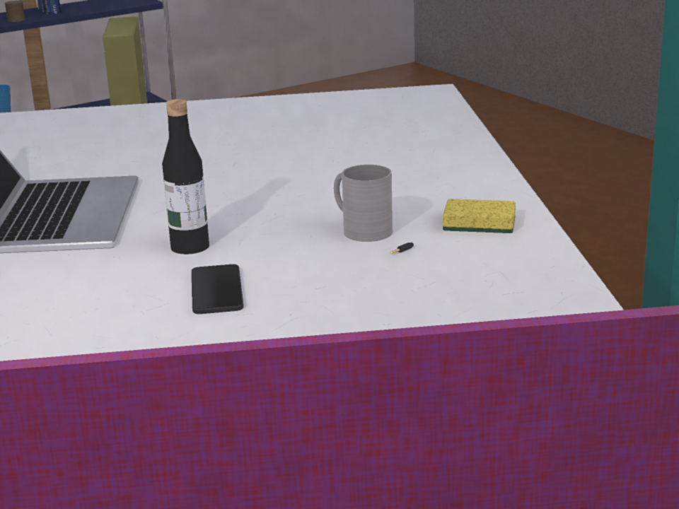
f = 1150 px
Input: Estimate the camera's range to the sponge at (479, 215). [meters] Digits only.
Output: 1.79
Input: How far back from the lens is the spot at pixel (46, 189) (meters)? Digits only.
Output: 2.01
Input: Distance of the spot at pixel (70, 135) from the lens (meters)? Digits only.
Output: 2.34
